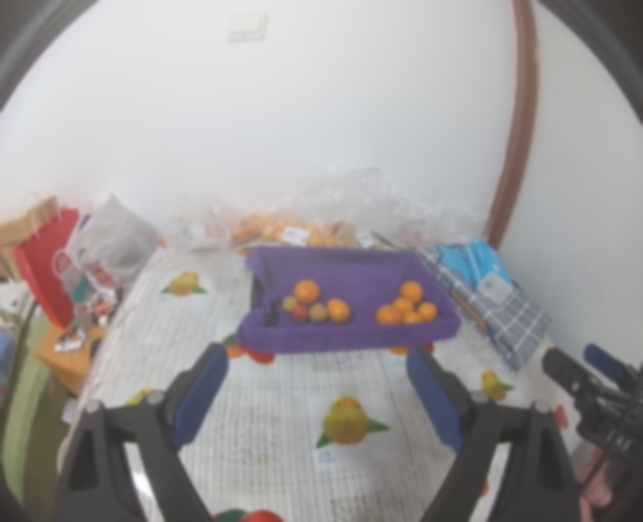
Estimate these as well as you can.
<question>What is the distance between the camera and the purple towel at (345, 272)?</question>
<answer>48 cm</answer>
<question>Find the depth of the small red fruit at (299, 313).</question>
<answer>35 cm</answer>
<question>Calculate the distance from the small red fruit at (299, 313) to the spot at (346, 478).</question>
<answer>23 cm</answer>
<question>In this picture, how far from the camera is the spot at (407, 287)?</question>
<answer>41 cm</answer>
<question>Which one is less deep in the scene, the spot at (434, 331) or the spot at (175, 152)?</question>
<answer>the spot at (434, 331)</answer>
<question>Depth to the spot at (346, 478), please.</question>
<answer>19 cm</answer>
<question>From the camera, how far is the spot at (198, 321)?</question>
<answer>34 cm</answer>
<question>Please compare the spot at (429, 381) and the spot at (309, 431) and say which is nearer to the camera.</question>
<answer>the spot at (429, 381)</answer>
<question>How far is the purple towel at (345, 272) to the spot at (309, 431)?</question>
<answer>31 cm</answer>
